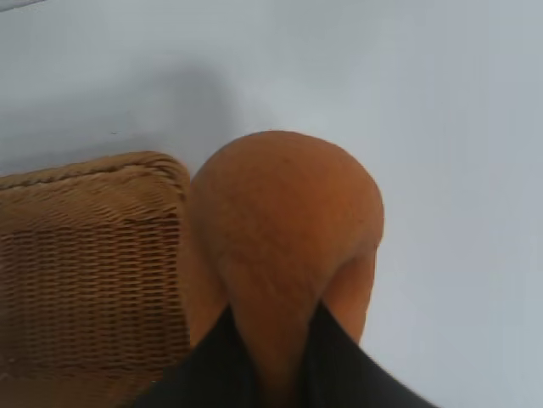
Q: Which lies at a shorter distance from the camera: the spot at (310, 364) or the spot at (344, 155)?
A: the spot at (310, 364)
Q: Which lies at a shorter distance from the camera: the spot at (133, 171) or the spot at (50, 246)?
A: the spot at (133, 171)
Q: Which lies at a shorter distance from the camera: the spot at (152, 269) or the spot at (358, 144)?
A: the spot at (358, 144)
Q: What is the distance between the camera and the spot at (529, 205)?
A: Looks like 27.7 cm.
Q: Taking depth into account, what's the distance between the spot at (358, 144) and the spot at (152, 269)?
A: Approximately 19.1 cm.
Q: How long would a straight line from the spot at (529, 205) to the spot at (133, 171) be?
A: The distance is about 26.0 cm.
